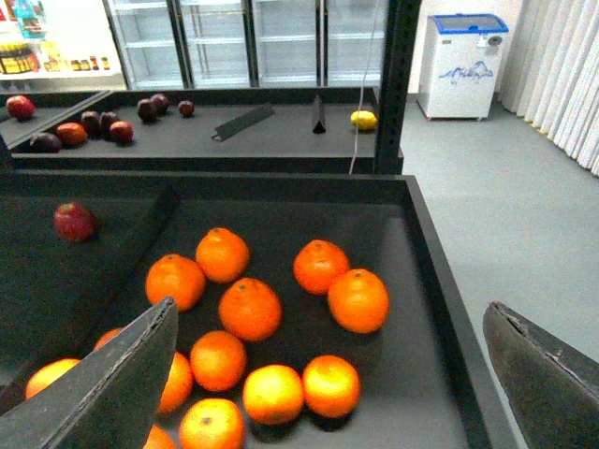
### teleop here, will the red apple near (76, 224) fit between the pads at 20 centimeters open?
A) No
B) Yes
B) Yes

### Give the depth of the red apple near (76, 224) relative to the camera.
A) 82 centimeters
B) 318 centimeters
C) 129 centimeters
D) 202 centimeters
A) 82 centimeters

